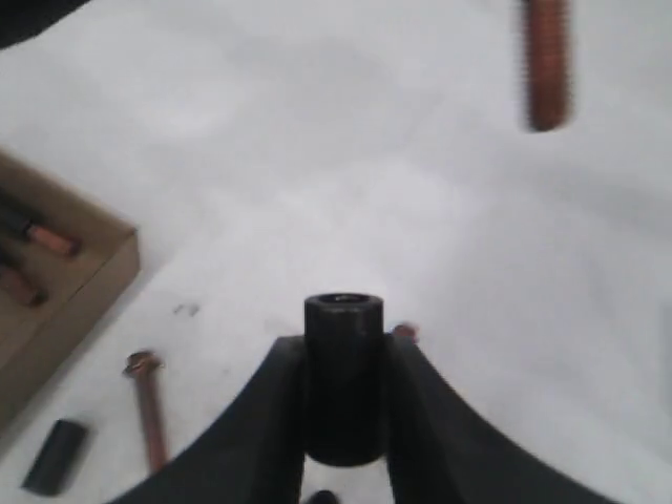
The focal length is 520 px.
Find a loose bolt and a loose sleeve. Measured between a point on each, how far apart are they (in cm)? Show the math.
Loose bolt: at (147, 410), depth ~ 32.8 cm
Loose sleeve: at (55, 456), depth ~ 29.3 cm
Gap across the image ~ 4.1 cm
Depth gap = 32.8 - 29.3 = 3.5 cm
Straight-line distance = sqrt(gap across the image**2 + depth gap**2) = sqrt(4.1**2 + 3.5**2) = 5.4 cm
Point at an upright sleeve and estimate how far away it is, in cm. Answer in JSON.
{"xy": [343, 403], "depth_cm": 10.4}
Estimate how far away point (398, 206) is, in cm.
52.3
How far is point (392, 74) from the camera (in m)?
0.627
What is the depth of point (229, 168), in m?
0.489
